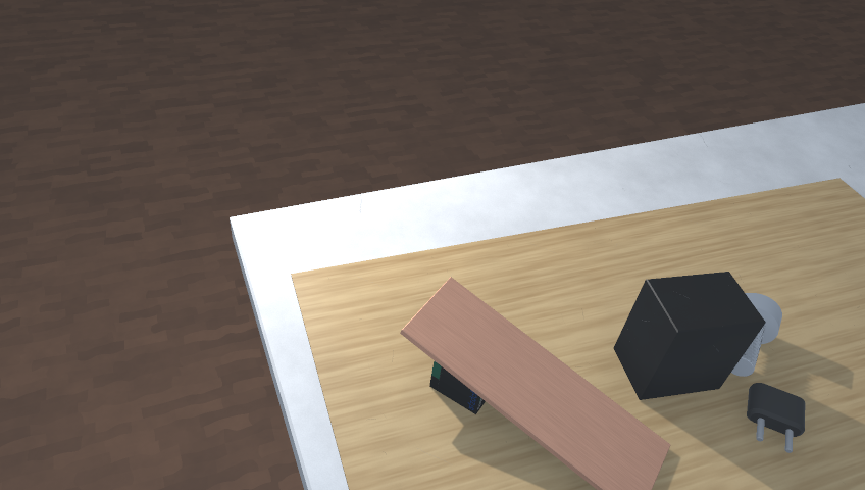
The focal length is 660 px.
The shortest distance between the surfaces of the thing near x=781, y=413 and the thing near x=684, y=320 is 19 millimetres.
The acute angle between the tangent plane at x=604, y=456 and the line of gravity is 76°.
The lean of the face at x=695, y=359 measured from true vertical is 0°.
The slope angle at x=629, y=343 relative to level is 90°.
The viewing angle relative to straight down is 47°.
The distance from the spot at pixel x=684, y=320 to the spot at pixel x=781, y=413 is 108 millimetres.
